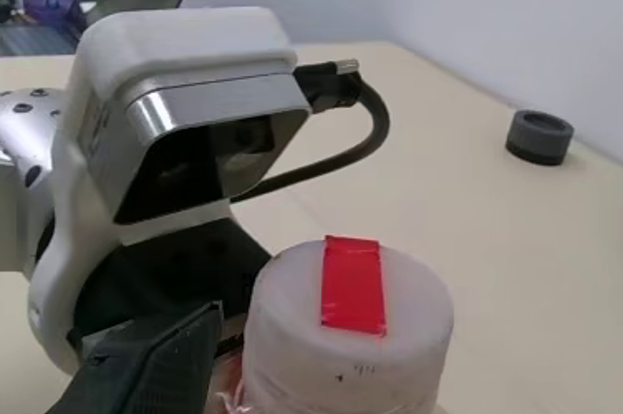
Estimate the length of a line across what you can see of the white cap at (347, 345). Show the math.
True span: about 3.7 cm
Edges: (248, 323), (442, 367)
Span in the image = sqrt((442 - 248)^2 + (367 - 323)^2) = 199 px
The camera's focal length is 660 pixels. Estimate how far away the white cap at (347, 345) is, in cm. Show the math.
Distance from the camera = focal length * true span / span in the image = 660 * 3.7 / 199 = 12.3 cm
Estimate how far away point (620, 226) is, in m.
0.590
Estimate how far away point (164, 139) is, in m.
0.128
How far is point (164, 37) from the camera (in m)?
0.133
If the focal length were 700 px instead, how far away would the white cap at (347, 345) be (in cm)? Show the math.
Distance from the camera = focal length * true span / span in the image = 700 * 3.7 / 199 = 13.0 cm
